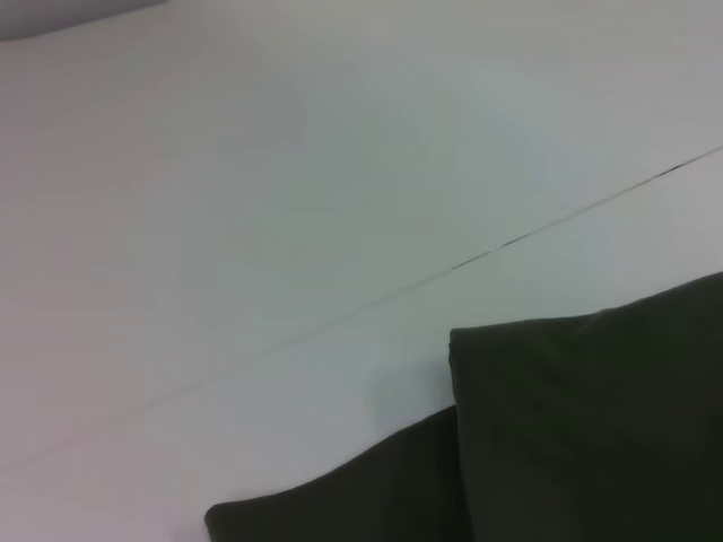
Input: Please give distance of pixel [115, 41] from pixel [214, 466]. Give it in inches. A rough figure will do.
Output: 22 in
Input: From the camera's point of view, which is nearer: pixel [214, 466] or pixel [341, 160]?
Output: Pixel [214, 466]
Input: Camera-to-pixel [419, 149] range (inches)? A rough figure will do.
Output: 17 in
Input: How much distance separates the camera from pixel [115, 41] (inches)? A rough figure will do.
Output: 27 in
